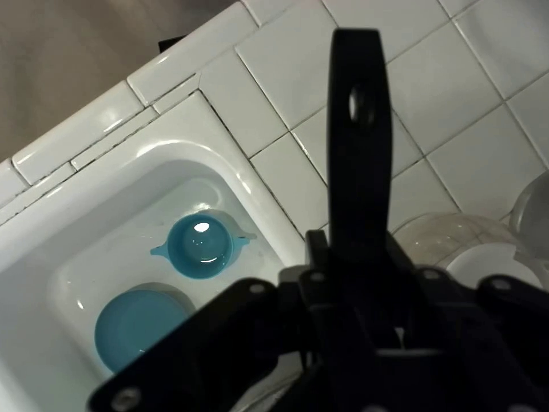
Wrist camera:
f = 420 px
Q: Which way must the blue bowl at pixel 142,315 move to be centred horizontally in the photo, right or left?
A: right
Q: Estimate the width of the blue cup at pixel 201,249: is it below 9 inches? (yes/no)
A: Yes
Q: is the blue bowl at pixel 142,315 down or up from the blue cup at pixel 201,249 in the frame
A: down
